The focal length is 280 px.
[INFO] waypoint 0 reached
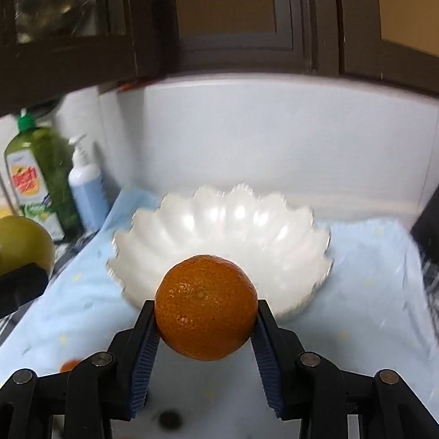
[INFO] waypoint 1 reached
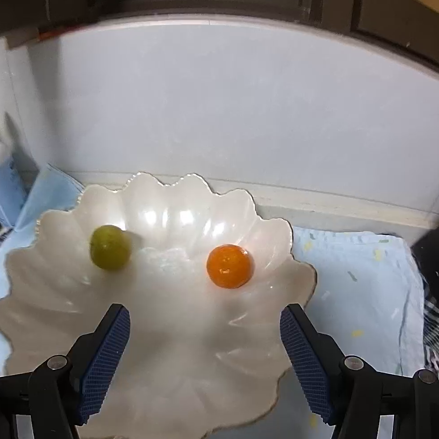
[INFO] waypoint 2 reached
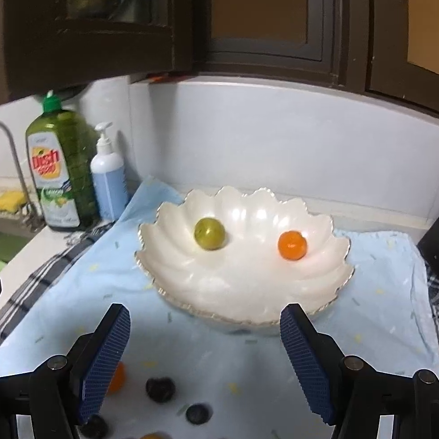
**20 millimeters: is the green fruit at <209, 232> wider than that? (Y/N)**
Y.

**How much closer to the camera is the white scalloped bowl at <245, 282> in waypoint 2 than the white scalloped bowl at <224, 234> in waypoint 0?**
75 millimeters.

